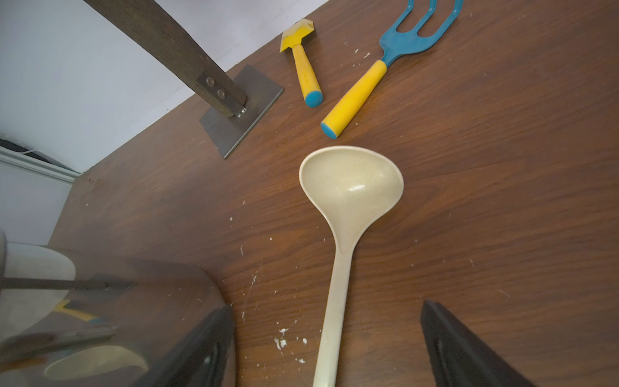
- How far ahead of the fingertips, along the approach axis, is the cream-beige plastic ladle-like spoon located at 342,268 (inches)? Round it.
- 4 in
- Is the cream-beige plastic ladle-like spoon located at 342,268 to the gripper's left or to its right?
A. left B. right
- B. right
